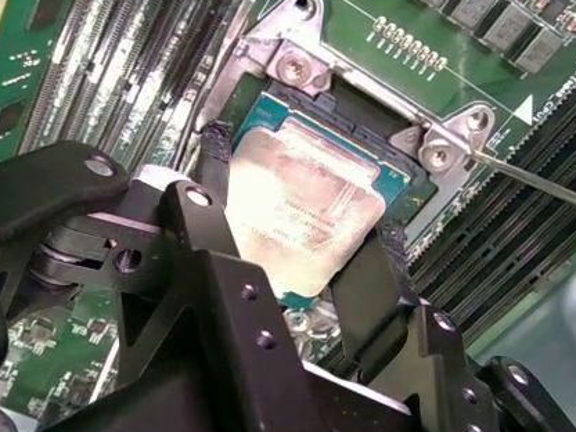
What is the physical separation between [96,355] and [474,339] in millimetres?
136

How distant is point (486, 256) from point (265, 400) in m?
0.127

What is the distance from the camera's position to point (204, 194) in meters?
0.114

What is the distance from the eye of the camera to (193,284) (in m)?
0.087

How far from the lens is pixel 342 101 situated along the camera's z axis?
0.148m

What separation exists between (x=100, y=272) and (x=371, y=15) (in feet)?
0.294

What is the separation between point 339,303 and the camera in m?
0.150

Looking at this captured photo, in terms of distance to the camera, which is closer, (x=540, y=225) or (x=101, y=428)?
(x=101, y=428)

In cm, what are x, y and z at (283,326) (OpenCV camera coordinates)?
(-0.1, 1.7, 8.2)

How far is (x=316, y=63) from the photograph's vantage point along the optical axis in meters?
0.139

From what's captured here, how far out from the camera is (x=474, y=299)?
0.184 m

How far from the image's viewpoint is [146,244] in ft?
0.334

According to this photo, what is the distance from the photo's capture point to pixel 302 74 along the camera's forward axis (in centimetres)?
13.8

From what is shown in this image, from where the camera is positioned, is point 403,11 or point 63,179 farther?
point 403,11

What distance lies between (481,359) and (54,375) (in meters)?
0.159

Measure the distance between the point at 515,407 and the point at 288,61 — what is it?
0.091 meters

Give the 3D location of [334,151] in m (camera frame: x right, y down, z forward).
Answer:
(0.012, -0.016, 0.141)

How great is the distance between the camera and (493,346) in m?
0.195

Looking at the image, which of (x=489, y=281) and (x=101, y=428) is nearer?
(x=101, y=428)

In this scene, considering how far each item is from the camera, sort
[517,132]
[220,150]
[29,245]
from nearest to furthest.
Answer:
1. [29,245]
2. [220,150]
3. [517,132]

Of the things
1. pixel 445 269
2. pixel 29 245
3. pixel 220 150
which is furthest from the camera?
pixel 445 269

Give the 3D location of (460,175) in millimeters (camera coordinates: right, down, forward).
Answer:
(48, -11, 159)

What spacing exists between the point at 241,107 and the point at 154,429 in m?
0.101
